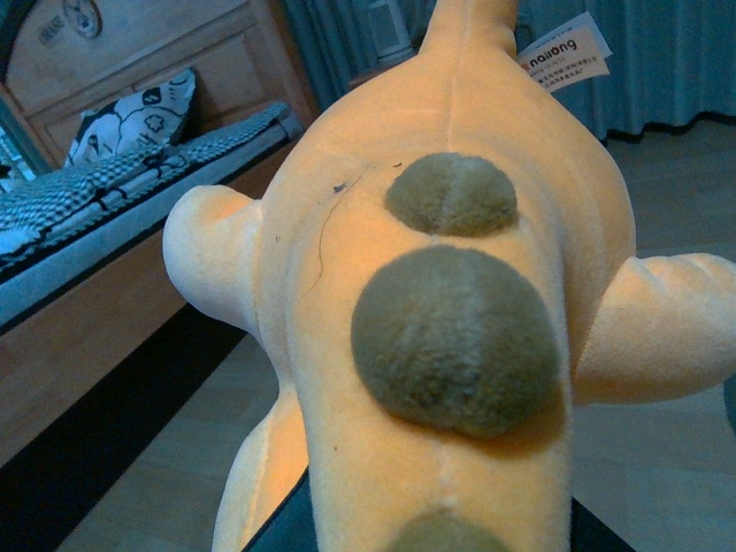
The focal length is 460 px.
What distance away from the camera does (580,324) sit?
10.8cm

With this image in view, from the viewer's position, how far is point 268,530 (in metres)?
0.063

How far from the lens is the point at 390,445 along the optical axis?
2.29 inches

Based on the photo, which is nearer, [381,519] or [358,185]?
[381,519]

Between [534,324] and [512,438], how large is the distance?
0.048 ft

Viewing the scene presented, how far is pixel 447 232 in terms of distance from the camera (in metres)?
0.065

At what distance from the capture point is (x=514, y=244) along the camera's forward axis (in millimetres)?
67

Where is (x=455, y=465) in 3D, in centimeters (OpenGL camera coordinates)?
(1.1, -2.3, -5.6)

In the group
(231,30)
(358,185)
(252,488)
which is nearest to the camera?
(358,185)

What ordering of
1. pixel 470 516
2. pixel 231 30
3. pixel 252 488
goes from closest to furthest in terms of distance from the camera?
pixel 470 516
pixel 252 488
pixel 231 30

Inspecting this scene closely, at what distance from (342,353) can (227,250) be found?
0.079 m

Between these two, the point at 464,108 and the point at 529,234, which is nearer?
the point at 529,234

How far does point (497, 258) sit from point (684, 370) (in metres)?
0.077

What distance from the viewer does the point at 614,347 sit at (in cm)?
11.1

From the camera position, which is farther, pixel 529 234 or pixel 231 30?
pixel 231 30

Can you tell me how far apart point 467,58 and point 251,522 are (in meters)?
0.140

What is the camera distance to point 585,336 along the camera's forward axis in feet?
0.364

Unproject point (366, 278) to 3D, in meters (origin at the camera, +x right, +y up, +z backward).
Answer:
(0.000, 0.000, -0.065)

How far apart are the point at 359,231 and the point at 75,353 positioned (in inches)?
40.87

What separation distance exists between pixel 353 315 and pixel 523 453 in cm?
2.8

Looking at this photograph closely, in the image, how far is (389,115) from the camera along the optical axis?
0.114 meters

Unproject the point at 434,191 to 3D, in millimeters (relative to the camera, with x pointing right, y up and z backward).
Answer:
(10, 13, -66)

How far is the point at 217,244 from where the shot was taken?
134 millimetres
